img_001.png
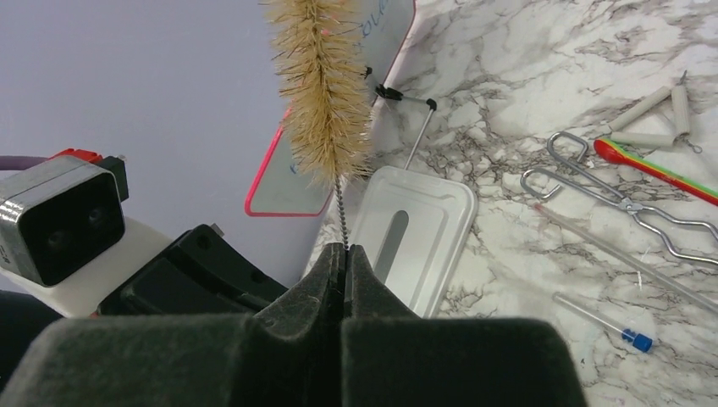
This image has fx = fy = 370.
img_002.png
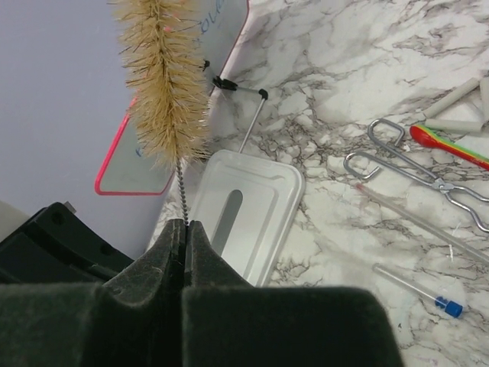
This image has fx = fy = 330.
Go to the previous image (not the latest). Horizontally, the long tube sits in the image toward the right.
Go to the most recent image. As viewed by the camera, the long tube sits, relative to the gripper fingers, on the right.
